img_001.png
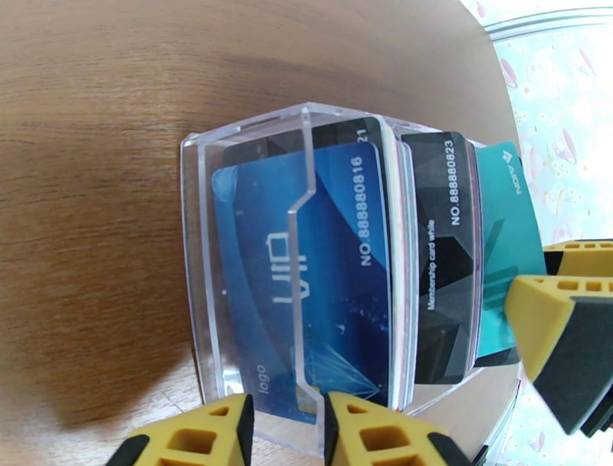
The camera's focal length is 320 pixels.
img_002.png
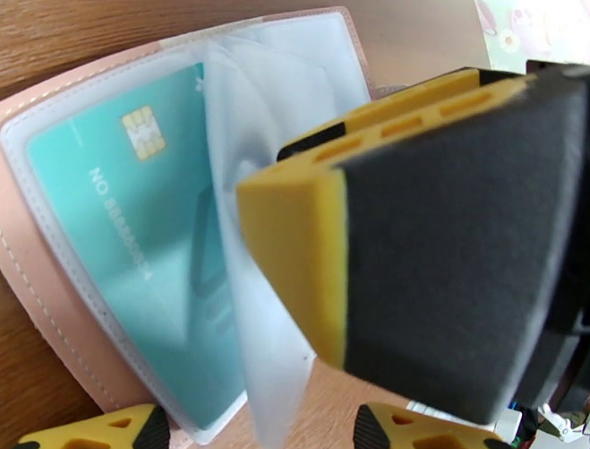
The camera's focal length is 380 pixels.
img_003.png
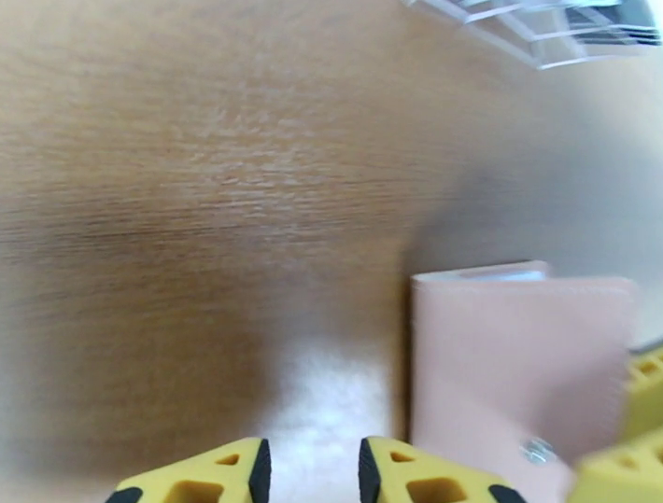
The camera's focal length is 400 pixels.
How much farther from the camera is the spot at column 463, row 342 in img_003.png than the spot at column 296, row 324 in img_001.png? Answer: 1.1 in
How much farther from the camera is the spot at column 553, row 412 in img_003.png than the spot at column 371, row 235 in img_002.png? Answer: 1.3 in
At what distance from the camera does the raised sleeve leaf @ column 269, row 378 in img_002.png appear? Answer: 4.4 in
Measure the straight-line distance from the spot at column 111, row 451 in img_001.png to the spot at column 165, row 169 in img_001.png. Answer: 4.0 in
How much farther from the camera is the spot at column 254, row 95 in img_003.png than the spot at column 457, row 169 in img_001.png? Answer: 1.0 in
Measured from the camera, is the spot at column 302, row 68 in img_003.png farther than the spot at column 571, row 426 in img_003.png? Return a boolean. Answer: true
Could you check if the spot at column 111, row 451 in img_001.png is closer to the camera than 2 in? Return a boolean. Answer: false
